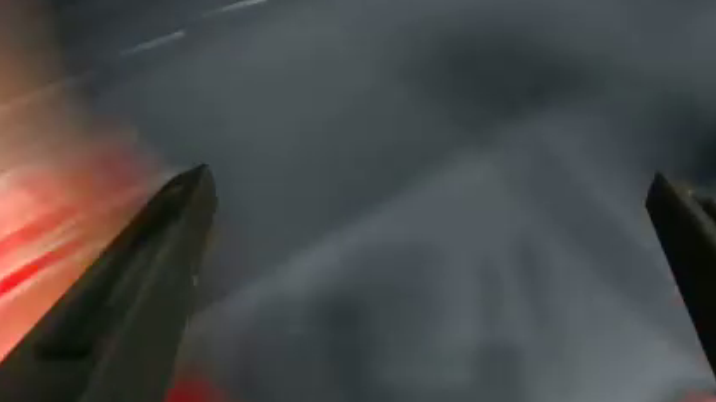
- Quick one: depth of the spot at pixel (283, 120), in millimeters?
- 296 millimeters
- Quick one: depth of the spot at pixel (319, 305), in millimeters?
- 239 millimeters
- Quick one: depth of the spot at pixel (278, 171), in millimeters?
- 279 millimeters
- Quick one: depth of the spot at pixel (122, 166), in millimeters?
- 290 millimeters
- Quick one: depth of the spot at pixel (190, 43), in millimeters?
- 326 millimeters
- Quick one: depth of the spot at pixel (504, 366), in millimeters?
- 214 millimeters
